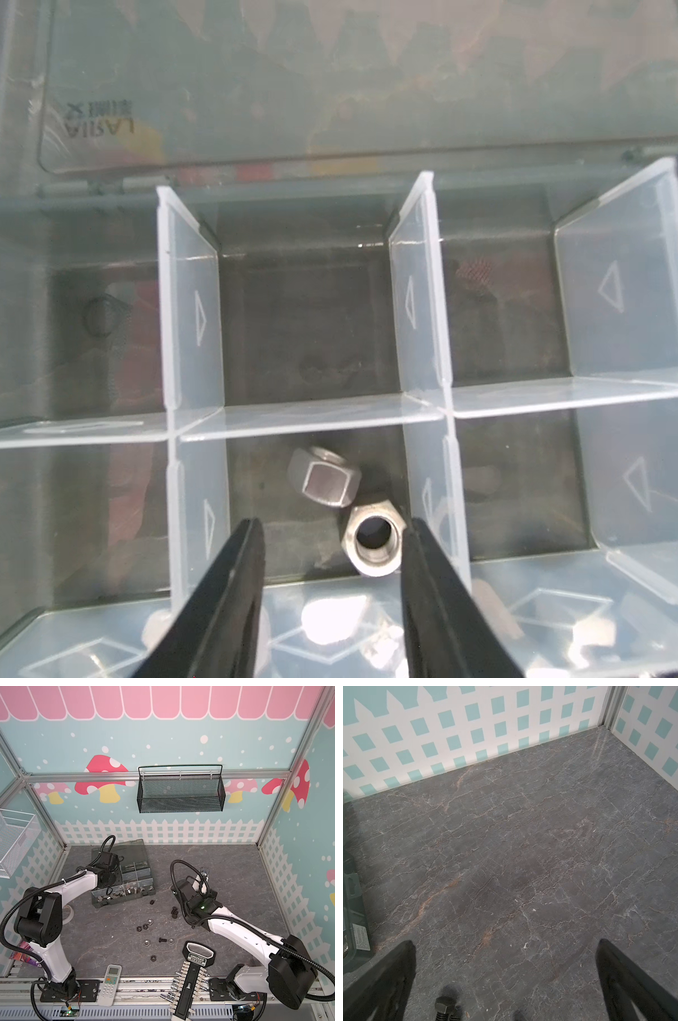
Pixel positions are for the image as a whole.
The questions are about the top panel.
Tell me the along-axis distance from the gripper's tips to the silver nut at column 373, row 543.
Roughly 3.2 centimetres.
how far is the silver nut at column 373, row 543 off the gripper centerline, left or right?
I'd say 1.8 centimetres to the right.
